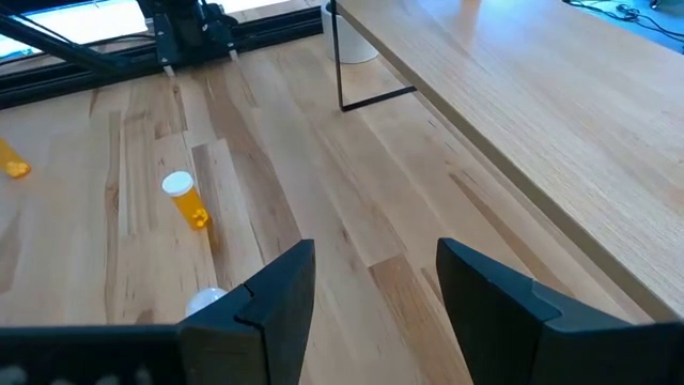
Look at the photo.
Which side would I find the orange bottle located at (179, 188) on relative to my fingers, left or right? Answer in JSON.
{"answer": "left"}
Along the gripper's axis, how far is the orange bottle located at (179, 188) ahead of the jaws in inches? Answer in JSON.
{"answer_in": 7.9}
